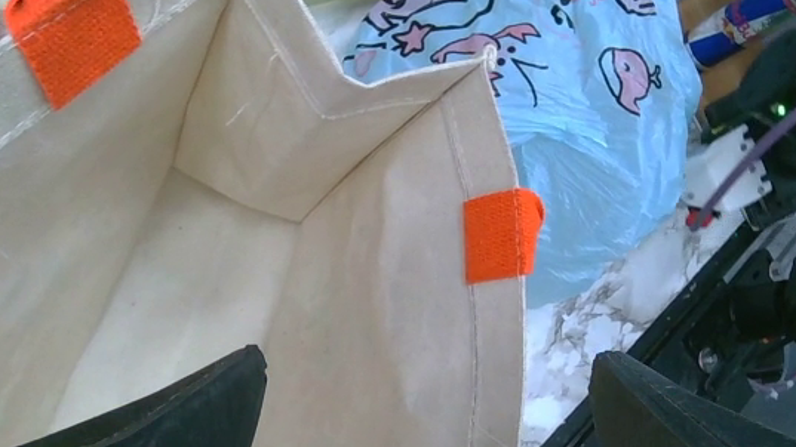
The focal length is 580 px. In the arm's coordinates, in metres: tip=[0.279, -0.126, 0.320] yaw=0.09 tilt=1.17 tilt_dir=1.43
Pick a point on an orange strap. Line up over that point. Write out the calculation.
Orange strap: pixel (70, 22)
Where the gripper would land: (241, 406)
Offset right in the picture ≈ -0.096 m
Offset up in the picture ≈ 0.103 m
Picture right, in the arm's axes = (cos(yaw), sin(yaw)) = (cos(0.09), sin(0.09)) = (0.996, 0.090)
Picture up, in the arm's axes = (-sin(yaw), cos(yaw)) = (-0.090, 0.996)
Move = offset right × picture right + offset up × picture up = -0.096 × (0.996, 0.090) + 0.103 × (-0.090, 0.996) = (-0.105, 0.094) m
New position = tip + move = (0.279, -0.126) + (-0.105, 0.094) = (0.174, -0.032) m
Distance to move = √((-0.105)² + 0.094²) = 0.141 m
Lined up before the move (within 0.02 m)? 0.141 ≥ 0.02, so no
